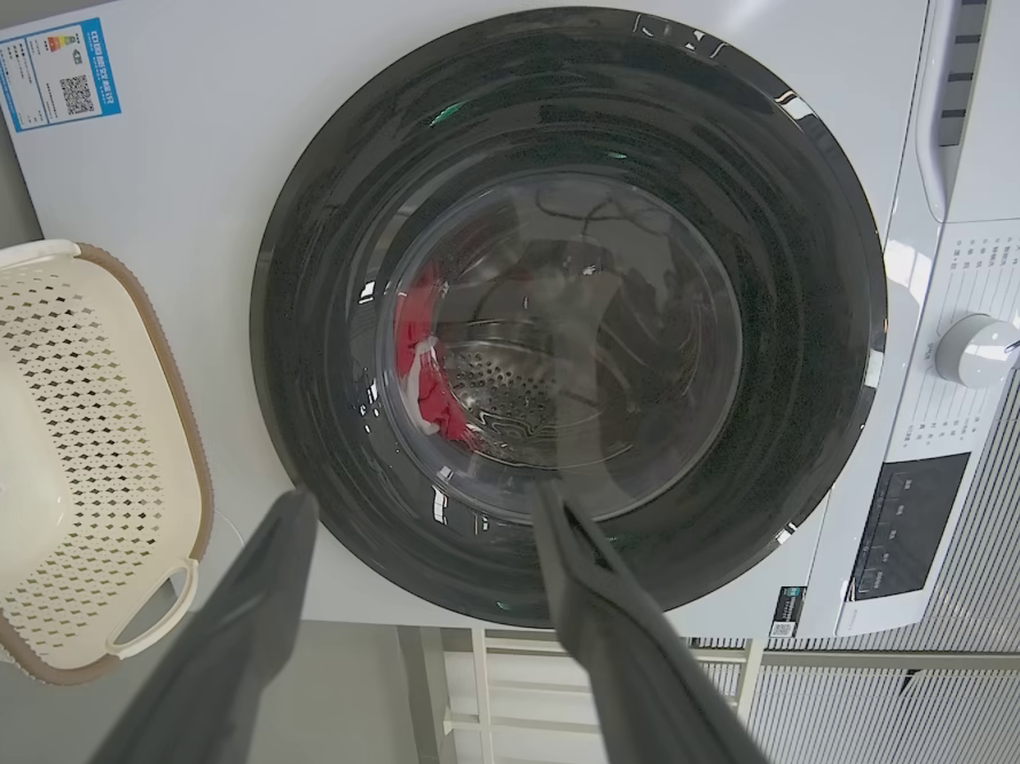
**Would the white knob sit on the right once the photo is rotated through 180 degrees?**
no

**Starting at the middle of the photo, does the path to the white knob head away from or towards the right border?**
towards

